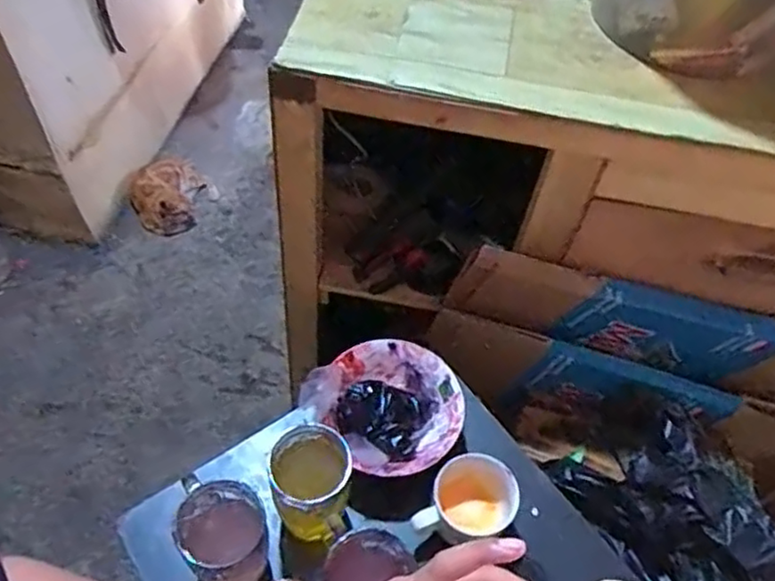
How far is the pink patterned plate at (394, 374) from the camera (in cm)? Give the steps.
Endpoints: (395, 339), (395, 477)
Physical span ≈ 15.1 cm
Span in the image = 477 − 339 = 138 px
Focal length ≈ 670 px
Distance = focal length × physical span / span in the image = 670 × 15.1 / 138 = 73.3 cm
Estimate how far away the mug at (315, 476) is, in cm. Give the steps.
Endpoints: (309, 423), (309, 542)
Physical span ≈ 11.5 cm
Span in the image = 542 − 423 = 119 px
Distance = focal length × physical span / span in the image = 670 × 11.5 / 119 = 64.7 cm
